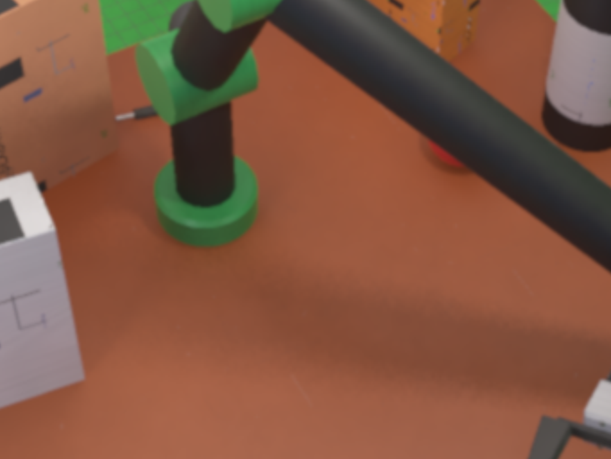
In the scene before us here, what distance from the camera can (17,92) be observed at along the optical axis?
1352 mm

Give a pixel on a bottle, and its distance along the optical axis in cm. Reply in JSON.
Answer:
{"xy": [608, 9], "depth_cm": 135.1}

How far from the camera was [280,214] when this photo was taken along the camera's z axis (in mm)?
1445

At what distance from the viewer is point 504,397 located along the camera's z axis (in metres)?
1.32

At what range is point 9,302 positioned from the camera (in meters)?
1.22

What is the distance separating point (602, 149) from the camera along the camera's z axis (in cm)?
149.3

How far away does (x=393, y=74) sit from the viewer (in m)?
1.11

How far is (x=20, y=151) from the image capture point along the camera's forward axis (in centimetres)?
140.3
